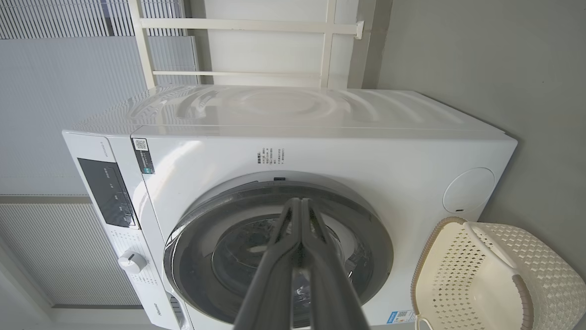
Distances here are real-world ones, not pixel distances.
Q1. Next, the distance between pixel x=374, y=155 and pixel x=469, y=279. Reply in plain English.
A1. The estimated distance from pixel x=469, y=279 to pixel x=374, y=155 is 15.8 inches.

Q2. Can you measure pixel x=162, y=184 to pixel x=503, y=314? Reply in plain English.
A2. Taking depth into account, pixel x=162, y=184 and pixel x=503, y=314 are 28.4 inches apart.

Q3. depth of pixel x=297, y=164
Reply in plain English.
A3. The camera sees pixel x=297, y=164 at a depth of 16.3 inches.

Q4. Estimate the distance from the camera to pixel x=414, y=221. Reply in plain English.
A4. In this image, the depth of pixel x=414, y=221 is roughly 19.6 inches.

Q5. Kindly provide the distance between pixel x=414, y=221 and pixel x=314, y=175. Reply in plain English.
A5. A straight line from pixel x=414, y=221 to pixel x=314, y=175 would be 9.7 inches long.

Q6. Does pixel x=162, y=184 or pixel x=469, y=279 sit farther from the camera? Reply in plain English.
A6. Checking pixel x=162, y=184 against pixel x=469, y=279, the farther from the camera turns out to be pixel x=469, y=279.

